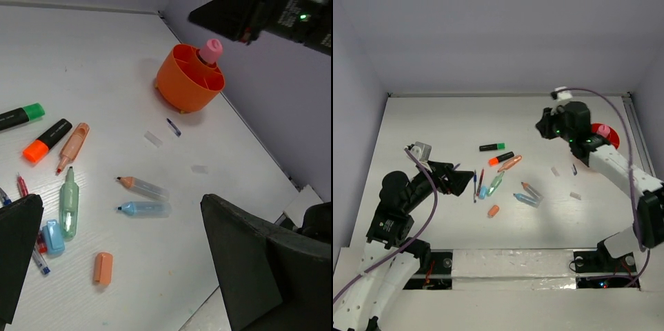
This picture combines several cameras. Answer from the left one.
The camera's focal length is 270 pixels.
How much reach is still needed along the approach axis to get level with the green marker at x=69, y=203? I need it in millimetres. 129 mm.
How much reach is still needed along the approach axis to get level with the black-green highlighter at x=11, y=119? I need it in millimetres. 240 mm.
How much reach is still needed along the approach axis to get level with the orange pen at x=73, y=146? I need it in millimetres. 229 mm.
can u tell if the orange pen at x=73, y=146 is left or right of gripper Left.
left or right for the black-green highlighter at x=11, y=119 Left.
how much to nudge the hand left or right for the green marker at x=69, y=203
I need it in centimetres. 8.4 cm left.
